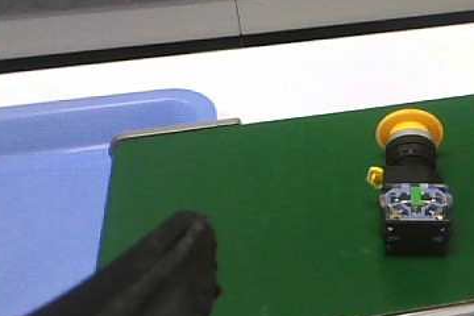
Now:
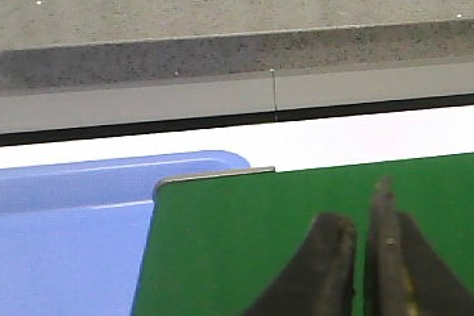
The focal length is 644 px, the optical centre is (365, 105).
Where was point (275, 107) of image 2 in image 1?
[240, 31]
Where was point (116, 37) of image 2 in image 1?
out of view
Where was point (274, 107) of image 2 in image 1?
[239, 31]
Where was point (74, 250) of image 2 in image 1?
[32, 201]
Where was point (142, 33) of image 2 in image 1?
out of view
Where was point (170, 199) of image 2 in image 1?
[129, 157]
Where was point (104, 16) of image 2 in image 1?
out of view
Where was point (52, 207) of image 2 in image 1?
[4, 152]
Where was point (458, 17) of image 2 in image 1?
out of view
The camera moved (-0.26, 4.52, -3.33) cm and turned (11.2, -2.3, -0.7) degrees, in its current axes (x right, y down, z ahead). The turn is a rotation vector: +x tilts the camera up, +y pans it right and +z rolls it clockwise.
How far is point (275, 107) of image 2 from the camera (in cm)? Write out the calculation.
Match in image 1: (240, 31)
Lens distortion: small
Corrected for the turn = (240, 31) rotated by (-11.2, 2.3, 0.7) degrees = (267, 156)
Disparity in y = 156 - 107 = 49 px
Pixels from centre = 156 - 105 = 51 px
Depth = (focal length * move down - pixels from centre * move ahead) / disparity = (644 * 4.52 - 51 * (-3.33)) / 49 = (2910.88 - (-169.83)) / 49 = 3080.71 / 49 = 62.9 cm
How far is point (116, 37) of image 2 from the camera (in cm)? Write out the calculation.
Match in image 1: out of view, so can't triangulate
Estimated depth ≈ 56.5 cm
